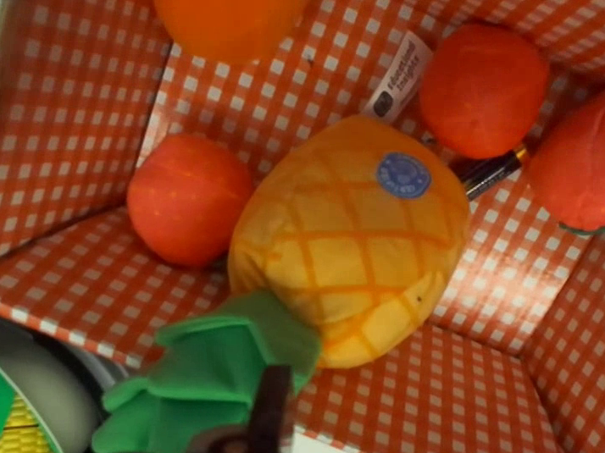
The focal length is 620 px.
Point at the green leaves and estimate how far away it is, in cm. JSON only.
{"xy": [199, 381], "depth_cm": 18.9}
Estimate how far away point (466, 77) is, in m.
0.232
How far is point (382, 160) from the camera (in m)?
0.226
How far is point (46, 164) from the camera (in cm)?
22.9
